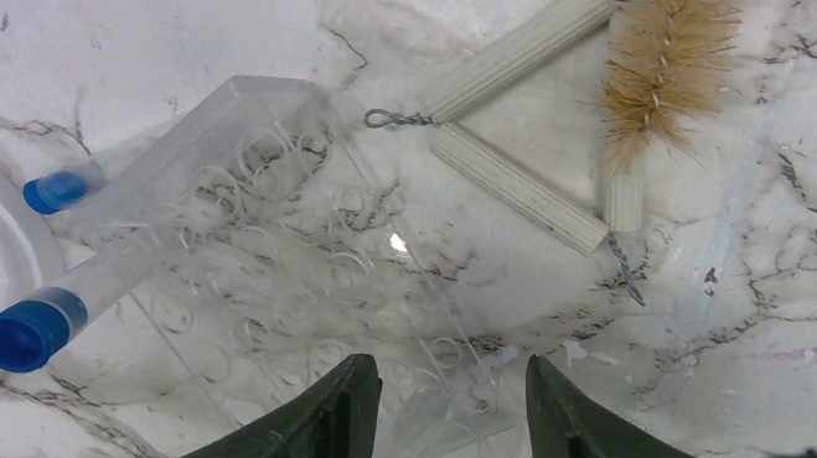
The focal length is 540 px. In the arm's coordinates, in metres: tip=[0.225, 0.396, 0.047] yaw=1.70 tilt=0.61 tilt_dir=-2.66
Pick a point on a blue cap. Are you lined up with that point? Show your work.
Blue cap: at (22, 334)
Spot straight below the gripper: (476, 330)
Error right in the picture ≈ -0.073 m
Error up in the picture ≈ 0.025 m
Picture right, in the arm's axes = (cos(yaw), sin(yaw)) = (cos(1.70), sin(1.70)) = (-0.129, 0.992)
Picture up, in the arm's axes = (-sin(yaw), cos(yaw)) = (-0.992, -0.129)
Move = error right × picture right + error up × picture up = -0.073 × (-0.129, 0.992) + 0.025 × (-0.992, -0.129) = (-0.015, -0.076) m
New position = tip + move = (0.225, 0.396) + (-0.015, -0.076) = (0.210, 0.320) m
Distance to move = √((-0.015)² + (-0.076)²) = 0.077 m
Lined up (within 0.02 m)? 0.077 ≥ 0.02, so no
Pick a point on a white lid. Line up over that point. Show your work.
White lid: at (0, 256)
Spot straight below the gripper: (476, 330)
Error right in the picture ≈ -0.173 m
Error up in the picture ≈ 0.022 m
Picture right, in the arm's axes = (cos(yaw), sin(yaw)) = (cos(1.70), sin(1.70)) = (-0.129, 0.992)
Picture up, in the arm's axes = (-sin(yaw), cos(yaw)) = (-0.992, -0.129)
Move = error right × picture right + error up × picture up = -0.173 × (-0.129, 0.992) + 0.022 × (-0.992, -0.129) = (0.000, -0.174) m
New position = tip + move = (0.225, 0.396) + (0.000, -0.174) = (0.225, 0.222) m
Distance to move = √(0.000² + (-0.174)²) = 0.174 m
Lined up before the move (within 0.02 m)? 0.174 ≥ 0.02, so no
